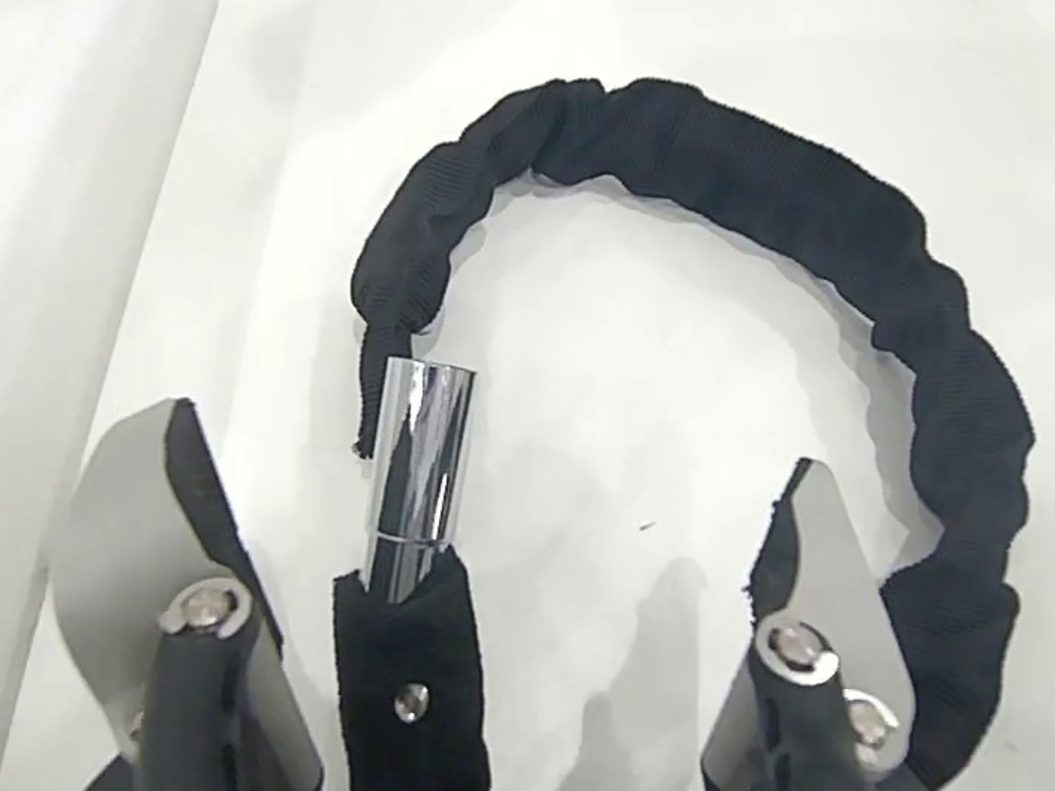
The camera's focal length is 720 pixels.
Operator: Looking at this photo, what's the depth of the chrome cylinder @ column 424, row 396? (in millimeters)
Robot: 133 mm.
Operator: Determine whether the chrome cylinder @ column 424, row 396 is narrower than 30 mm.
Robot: Yes
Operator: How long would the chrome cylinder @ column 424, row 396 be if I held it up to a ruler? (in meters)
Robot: Approximately 0.045 m.
